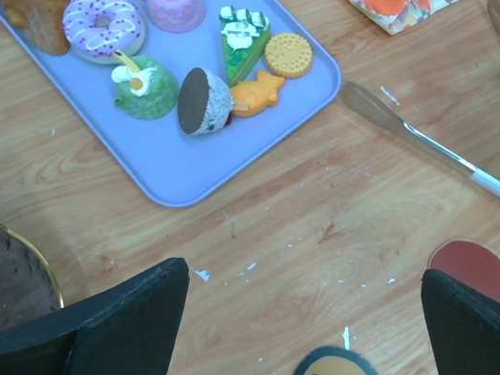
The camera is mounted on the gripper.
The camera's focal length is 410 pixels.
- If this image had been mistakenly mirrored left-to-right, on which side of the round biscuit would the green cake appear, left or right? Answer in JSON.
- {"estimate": "right"}
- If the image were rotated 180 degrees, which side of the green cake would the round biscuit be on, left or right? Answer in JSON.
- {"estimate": "left"}
